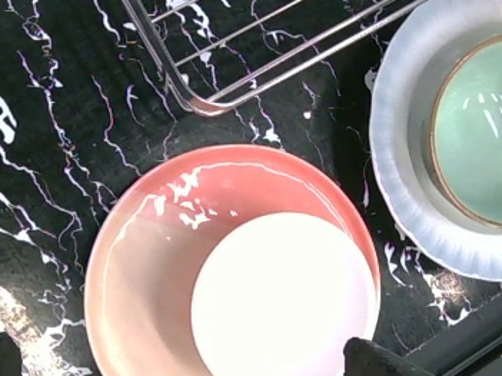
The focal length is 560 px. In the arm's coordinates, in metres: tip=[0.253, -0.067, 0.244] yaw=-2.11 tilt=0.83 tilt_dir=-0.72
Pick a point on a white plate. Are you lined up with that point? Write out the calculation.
White plate: at (495, 3)
Going straight down, the gripper lands at: (122, 282)
Error right in the picture ≈ 0.249 m
Error up in the picture ≈ 0.190 m
Picture right, in the arm's axes = (cos(yaw), sin(yaw)) = (cos(-2.11), sin(-2.11)) = (-0.513, -0.858)
Picture up, in the arm's axes = (-sin(yaw), cos(yaw)) = (0.858, -0.513)
Move = error right * picture right + error up * picture up = 0.249 * (-0.513, -0.858) + 0.190 * (0.858, -0.513) = (0.035, -0.311) m
Goal = tip + move = (0.253, -0.067) + (0.035, -0.311) = (0.288, -0.378) m
Distance to move = sqrt(0.035^2 + (-0.311)^2) = 0.313 m
Lined up (within 0.02 m)? 0.313 >= 0.02, so no
